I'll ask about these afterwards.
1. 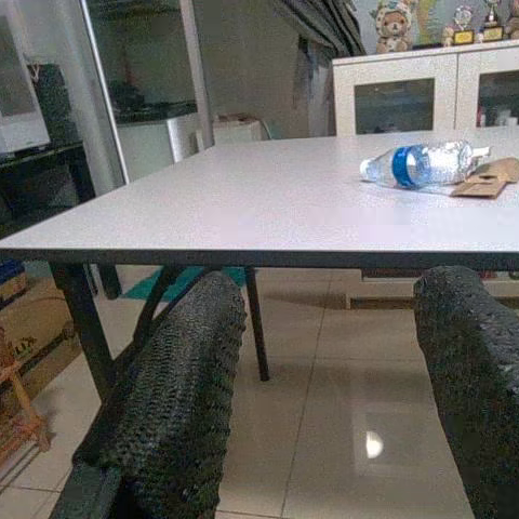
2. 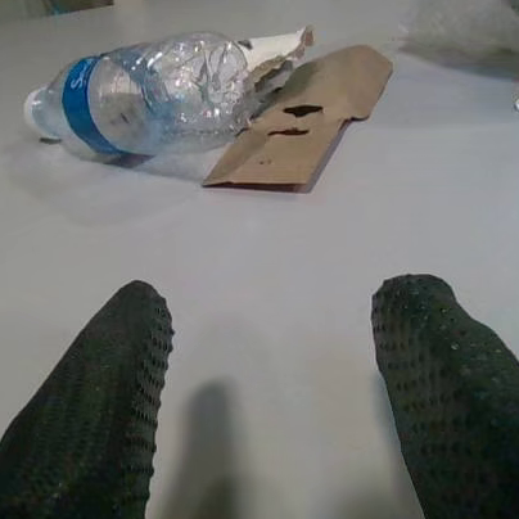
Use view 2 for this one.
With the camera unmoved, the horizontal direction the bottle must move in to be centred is right.
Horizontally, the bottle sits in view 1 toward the right.
